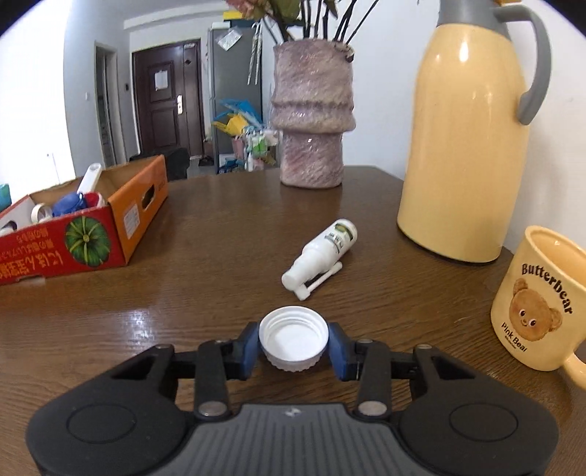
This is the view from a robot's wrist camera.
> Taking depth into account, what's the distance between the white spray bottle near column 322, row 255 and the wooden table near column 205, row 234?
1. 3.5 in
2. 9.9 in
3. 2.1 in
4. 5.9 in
4. 5.9 in
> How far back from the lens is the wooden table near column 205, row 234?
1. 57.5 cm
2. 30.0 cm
2. 30.0 cm
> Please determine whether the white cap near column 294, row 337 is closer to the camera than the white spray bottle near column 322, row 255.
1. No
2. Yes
2. Yes
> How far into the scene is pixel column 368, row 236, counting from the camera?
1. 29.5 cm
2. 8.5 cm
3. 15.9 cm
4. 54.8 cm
1. 29.5 cm
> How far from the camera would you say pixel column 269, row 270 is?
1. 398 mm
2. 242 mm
2. 242 mm
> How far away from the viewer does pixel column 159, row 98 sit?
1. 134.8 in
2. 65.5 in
1. 134.8 in
